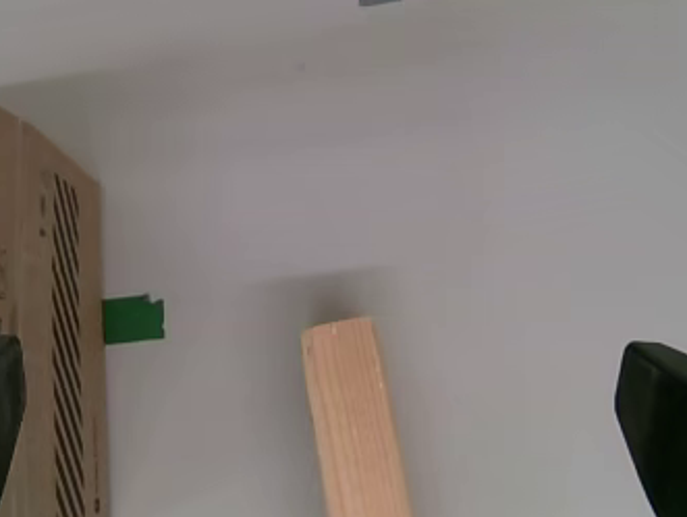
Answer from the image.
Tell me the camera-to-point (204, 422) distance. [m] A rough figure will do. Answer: 0.44 meters
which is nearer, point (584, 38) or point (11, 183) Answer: point (11, 183)
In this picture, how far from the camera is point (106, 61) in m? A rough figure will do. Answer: 0.48 meters
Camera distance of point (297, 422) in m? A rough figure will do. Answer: 0.43 meters
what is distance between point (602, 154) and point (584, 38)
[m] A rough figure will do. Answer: 0.07 meters
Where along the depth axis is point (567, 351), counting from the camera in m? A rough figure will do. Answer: 0.43 meters
